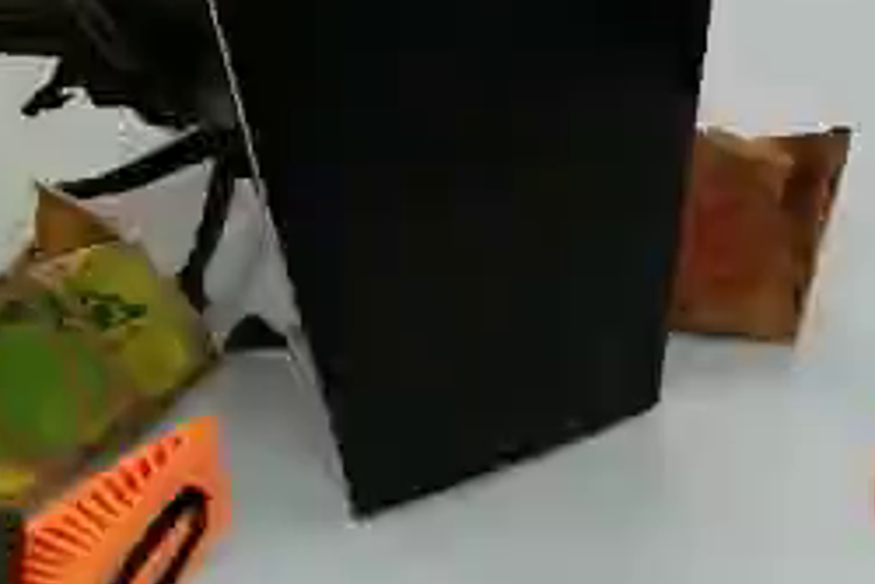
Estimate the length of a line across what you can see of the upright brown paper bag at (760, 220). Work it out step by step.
Physical span ≈ 32.9 cm
Edge pixels: (744, 339), (773, 134)
Span in pixels = √((773 − 744)² + (339 − 134)²) = 207 px
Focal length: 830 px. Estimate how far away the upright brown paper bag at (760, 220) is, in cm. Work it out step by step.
Distance = focal length × physical span / span in pixels = 830 × 32.9 / 207 = 131.9 cm
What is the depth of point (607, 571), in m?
1.048
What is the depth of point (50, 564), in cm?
12.9
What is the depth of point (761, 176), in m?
1.227
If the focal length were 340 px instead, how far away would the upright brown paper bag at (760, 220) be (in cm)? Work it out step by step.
Distance = focal length × physical span / span in pixels = 340 × 32.9 / 207 = 54.0 cm
